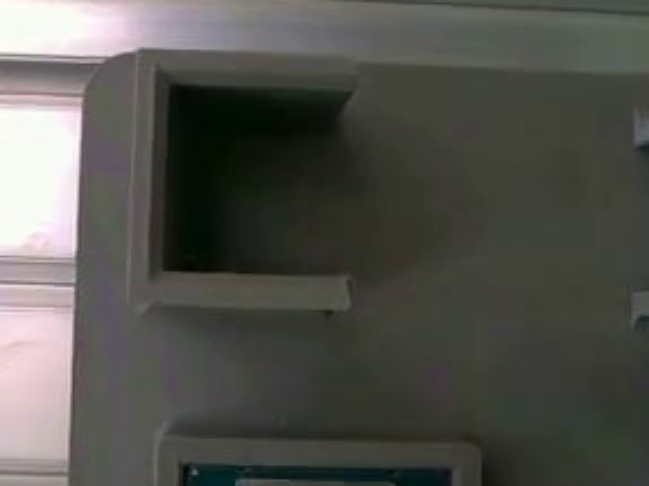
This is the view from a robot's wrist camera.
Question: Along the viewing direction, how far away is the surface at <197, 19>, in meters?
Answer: 0.179 m.

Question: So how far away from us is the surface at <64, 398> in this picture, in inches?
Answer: 6.8 in.

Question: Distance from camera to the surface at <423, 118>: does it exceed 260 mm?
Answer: No.

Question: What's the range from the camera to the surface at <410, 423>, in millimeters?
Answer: 173 mm.

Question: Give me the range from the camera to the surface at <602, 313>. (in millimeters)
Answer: 178 mm.

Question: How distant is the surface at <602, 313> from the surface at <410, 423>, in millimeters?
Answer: 43 mm.

